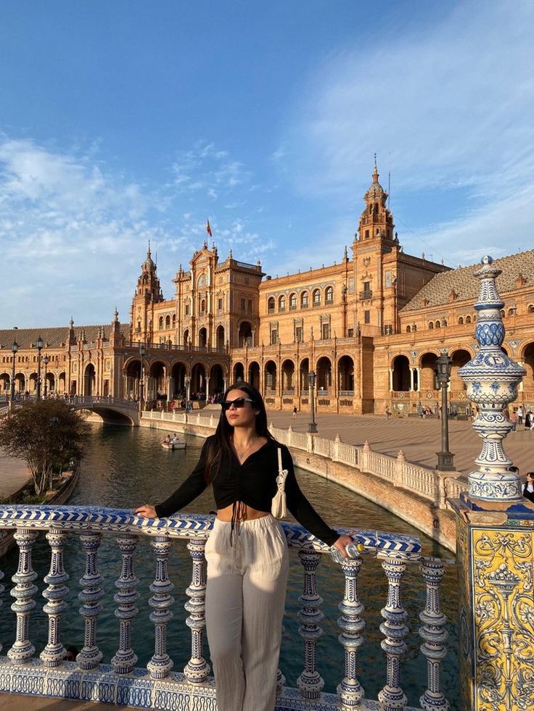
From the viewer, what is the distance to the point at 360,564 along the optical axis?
2.88 m

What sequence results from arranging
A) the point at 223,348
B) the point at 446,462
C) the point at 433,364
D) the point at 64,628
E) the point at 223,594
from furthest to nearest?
the point at 223,348
the point at 433,364
the point at 446,462
the point at 64,628
the point at 223,594

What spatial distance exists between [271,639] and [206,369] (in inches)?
2202

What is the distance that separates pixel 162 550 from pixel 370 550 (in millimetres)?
1381

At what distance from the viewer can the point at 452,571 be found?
10.6 meters

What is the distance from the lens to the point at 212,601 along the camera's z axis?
2574 millimetres

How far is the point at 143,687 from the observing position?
10.2 ft

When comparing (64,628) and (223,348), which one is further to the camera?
(223,348)

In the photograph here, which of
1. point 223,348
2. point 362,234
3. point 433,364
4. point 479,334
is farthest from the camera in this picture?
point 223,348

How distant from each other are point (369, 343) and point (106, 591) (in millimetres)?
38305

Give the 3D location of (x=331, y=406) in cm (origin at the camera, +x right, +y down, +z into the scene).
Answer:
(634, 496, 4638)

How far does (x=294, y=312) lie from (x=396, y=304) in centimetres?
1584

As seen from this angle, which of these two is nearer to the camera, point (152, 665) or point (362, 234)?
point (152, 665)

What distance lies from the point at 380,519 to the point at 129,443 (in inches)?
906

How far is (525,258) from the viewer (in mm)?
43094

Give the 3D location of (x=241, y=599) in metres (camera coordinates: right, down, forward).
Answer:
(-0.14, 1.34, 2.60)

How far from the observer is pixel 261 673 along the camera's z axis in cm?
264

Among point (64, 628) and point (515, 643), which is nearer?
point (515, 643)

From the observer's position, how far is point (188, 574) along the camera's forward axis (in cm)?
1059

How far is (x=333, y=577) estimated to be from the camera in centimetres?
1009

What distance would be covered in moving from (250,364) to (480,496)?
57354mm

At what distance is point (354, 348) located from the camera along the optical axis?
45.1 m

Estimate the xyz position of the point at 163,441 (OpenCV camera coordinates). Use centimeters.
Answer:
(-687, 569, 3153)
